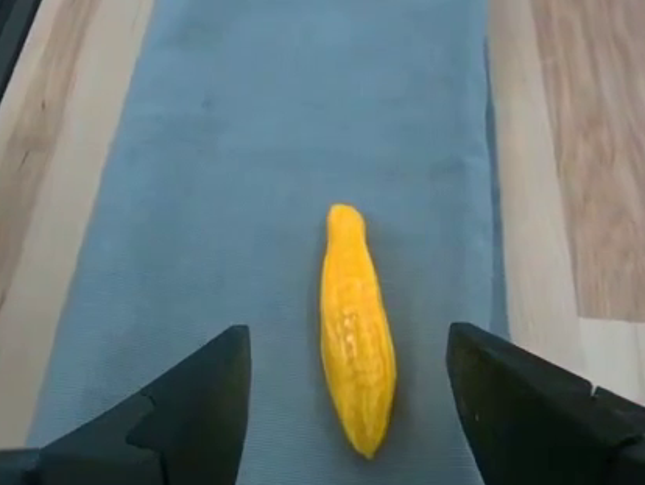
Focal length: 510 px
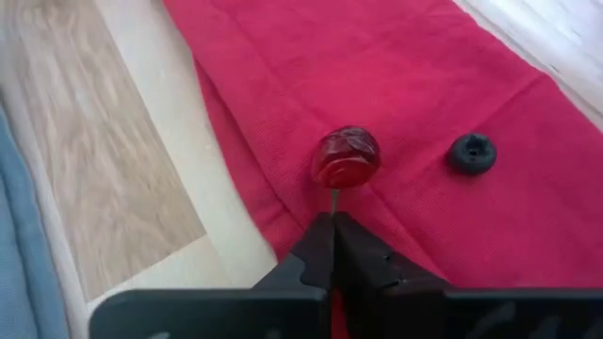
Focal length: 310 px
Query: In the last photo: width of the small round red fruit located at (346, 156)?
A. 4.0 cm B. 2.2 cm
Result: B
